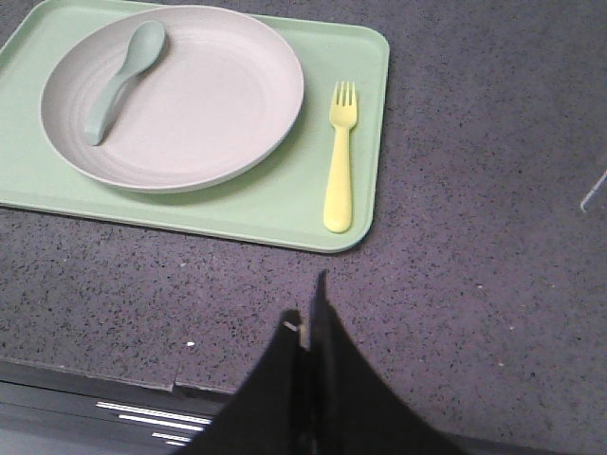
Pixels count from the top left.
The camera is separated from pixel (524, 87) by 0.451 m.
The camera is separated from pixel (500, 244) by 0.359 m.
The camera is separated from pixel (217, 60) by 0.468 m.
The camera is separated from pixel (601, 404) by 0.296 m.
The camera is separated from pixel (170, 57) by 0.470 m.
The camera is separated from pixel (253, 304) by 0.333 m.
